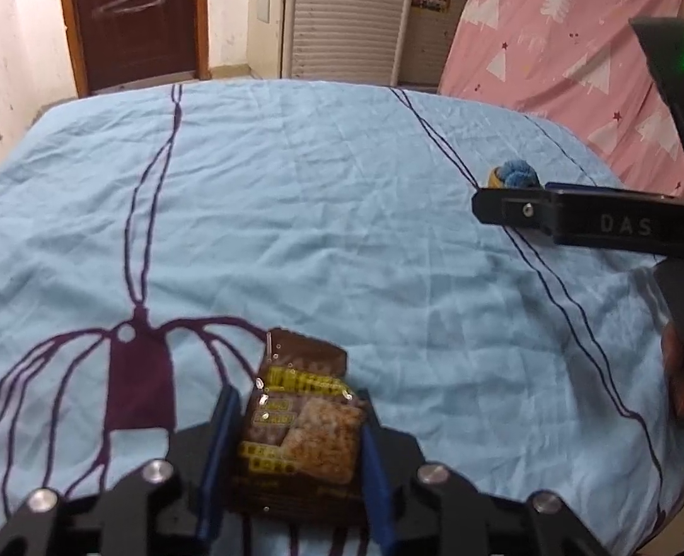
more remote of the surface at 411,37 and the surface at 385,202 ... surface at 411,37
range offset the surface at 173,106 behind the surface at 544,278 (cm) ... 7
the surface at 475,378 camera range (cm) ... 14
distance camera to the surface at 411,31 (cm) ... 207
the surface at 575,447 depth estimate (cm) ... 13
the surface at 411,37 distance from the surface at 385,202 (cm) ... 245
